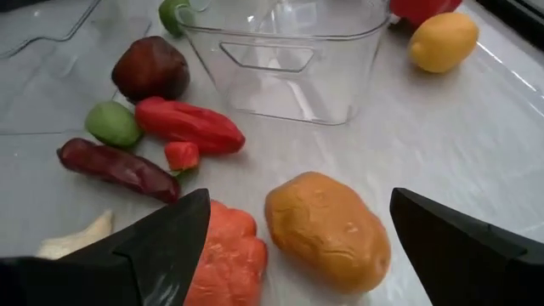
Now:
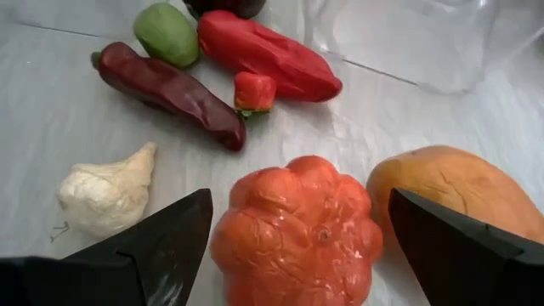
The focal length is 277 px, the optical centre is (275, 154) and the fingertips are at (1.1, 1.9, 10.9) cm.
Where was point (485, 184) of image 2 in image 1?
[323, 197]
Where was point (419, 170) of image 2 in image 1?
[285, 195]
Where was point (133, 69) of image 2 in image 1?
[86, 157]
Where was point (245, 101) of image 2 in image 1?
[174, 165]
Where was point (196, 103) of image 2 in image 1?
[136, 174]
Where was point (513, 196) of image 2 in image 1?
[343, 202]
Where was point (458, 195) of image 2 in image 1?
[305, 209]
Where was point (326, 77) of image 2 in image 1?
[232, 134]
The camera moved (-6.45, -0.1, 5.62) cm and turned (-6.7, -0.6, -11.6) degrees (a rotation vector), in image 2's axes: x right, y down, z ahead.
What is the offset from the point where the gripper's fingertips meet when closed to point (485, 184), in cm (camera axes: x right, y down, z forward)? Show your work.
Same point in image 1: (323, 197)
Lens distortion: small
With the camera's turn undone = (323, 197) rotated by (6.7, 0.6, 11.6) degrees = (319, 173)
Parallax in x = 319 − 485 = -166 px
Pixels from centre = 319 − 275 = 44 px
Depth = (focal length × move right − pixels from centre × move ahead) ÷ parallax = (277 × (-6.45) − 44 × 5.62) ÷ (-166) = (-1786.65 − 247.28) ÷ (-166) = -2033.93 ÷ (-166) = 12.3 cm
Right of the camera ≈ 9.5 cm
Down from the camera ≈ 1.3 cm
Offset = (right, down, depth) − fingertips = (9.5, 1.3, 12.3) − (1.1, 1.9, 10.9) = (8.4, -0.6, 1.4) cm
Between the fingers? no
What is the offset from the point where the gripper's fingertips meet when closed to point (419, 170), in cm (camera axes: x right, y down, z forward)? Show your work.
Same point in image 1: (285, 195)
Lens distortion: small
With the camera's turn undone = (285, 195) rotated by (6.7, 0.6, 11.6) degrees = (283, 164)
Parallax in x = 283 − 419 = -136 px
Pixels from centre = 283 − 275 = 8 px
Depth = (focal length × move right − pixels from centre × move ahead) ÷ parallax = (277 × (-6.45) − 8 × 5.62) ÷ (-136) = (-1786.65 − 44.96) ÷ (-136) = -1831.61 ÷ (-136) = 13.5 cm
Right of the camera = (x − centre x) × depth ÷ focal length = (419 − 275) × 13.5 ÷ 277 = 7.0 cm
Down from the camera = (y − centre y) × depth ÷ focal length = (170 − 154) × 13.5 ÷ 277 = 0.8 cm
Offset = (right, down, depth) − fingertips = (7.0, 0.8, 13.5) − (1.1, 1.9, 10.9) = (5.9, -1.1, 2.6) cm
Between the fingers? no
